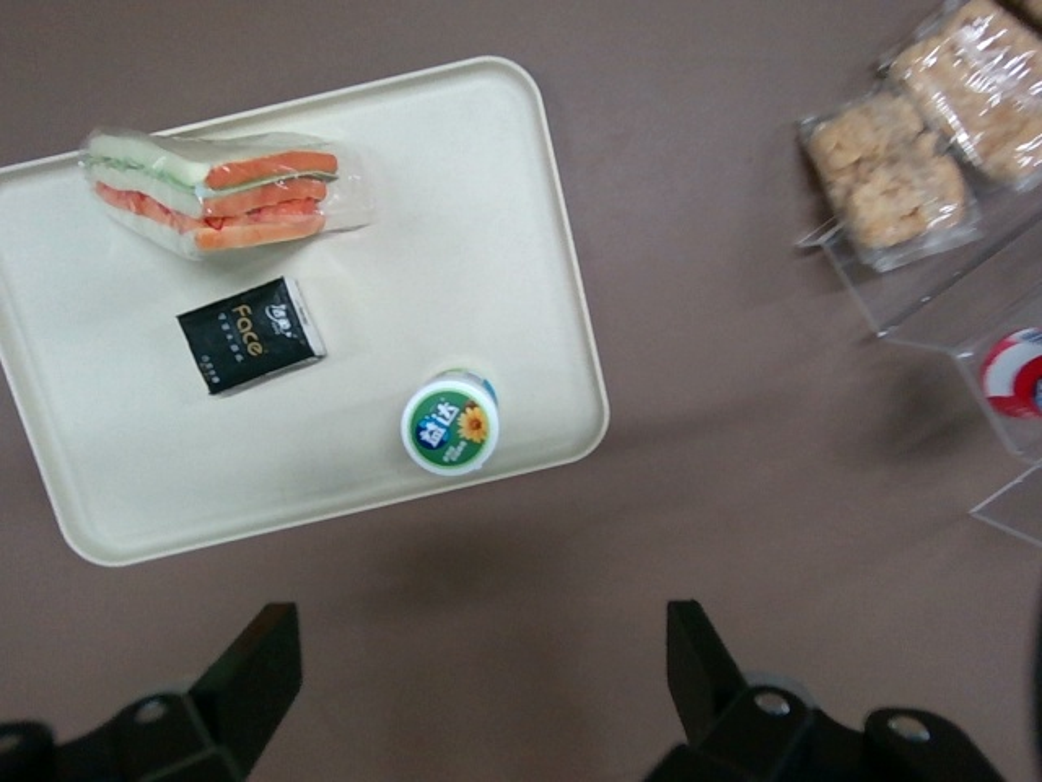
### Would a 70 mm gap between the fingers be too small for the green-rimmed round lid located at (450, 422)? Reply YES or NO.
NO

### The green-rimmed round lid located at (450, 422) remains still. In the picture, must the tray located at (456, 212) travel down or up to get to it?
down

